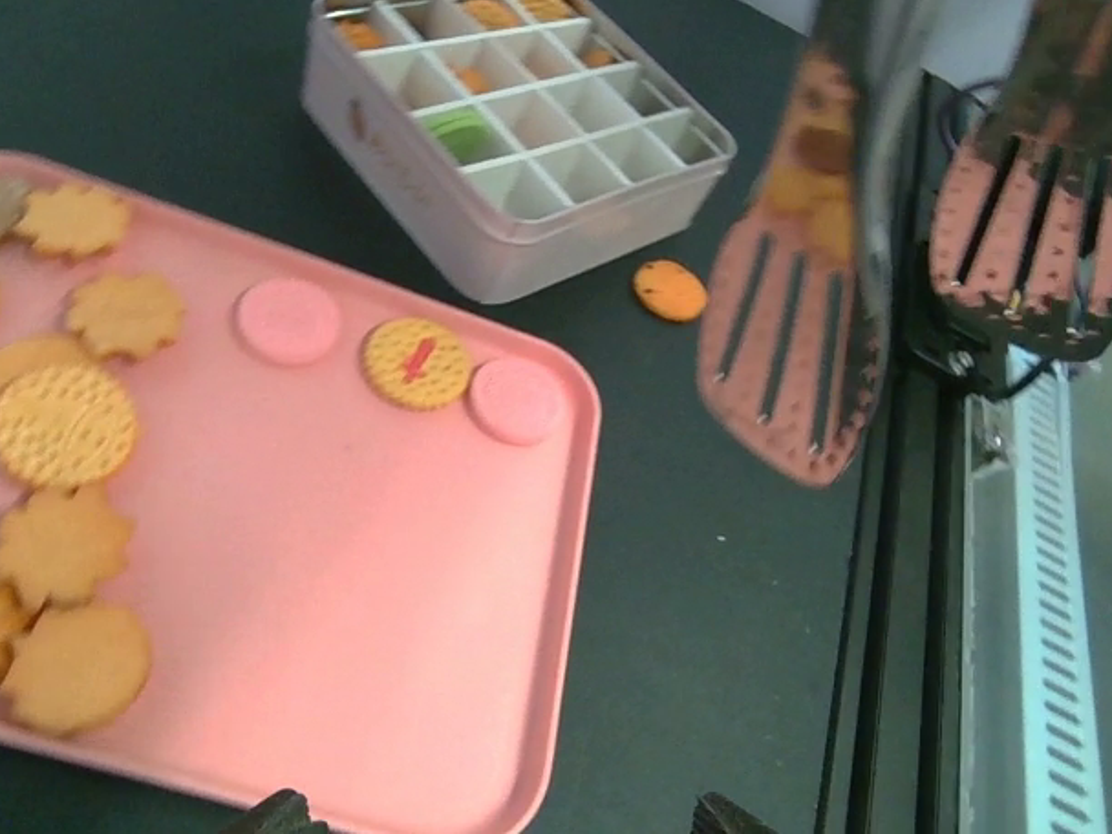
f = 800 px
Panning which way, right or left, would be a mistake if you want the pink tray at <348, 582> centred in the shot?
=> right
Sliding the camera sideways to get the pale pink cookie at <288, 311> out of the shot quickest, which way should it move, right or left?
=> right
